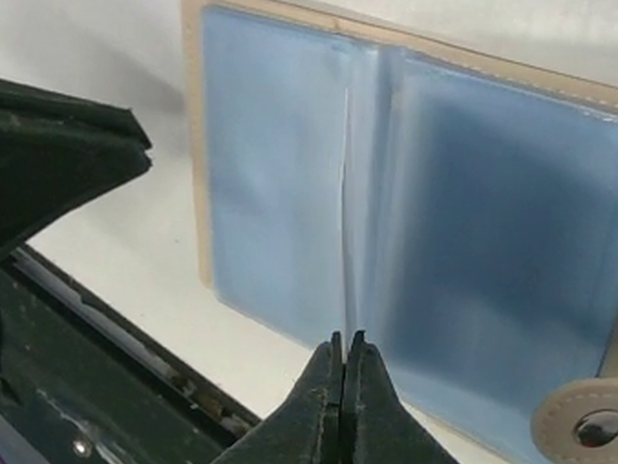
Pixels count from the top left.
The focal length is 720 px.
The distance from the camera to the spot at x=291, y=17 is 19.5 cm.
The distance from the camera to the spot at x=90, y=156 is 20.9 cm.
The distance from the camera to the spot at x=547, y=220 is 15.5 cm.
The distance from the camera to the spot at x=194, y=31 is 22.5 cm.
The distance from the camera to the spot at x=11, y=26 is 30.8 cm.
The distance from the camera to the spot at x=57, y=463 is 44.0 cm.
